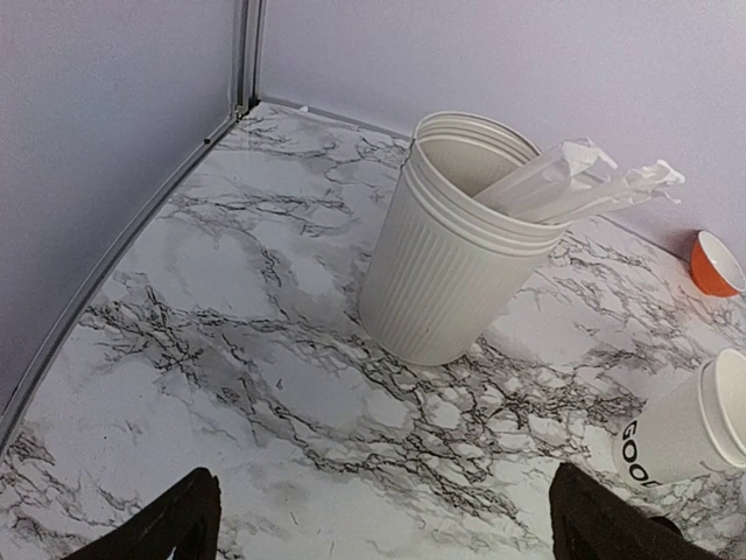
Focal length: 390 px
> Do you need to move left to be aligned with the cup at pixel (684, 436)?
no
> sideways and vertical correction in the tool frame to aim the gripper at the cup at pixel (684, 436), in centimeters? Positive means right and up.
21.2, -9.3
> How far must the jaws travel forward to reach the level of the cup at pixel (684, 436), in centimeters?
8.1
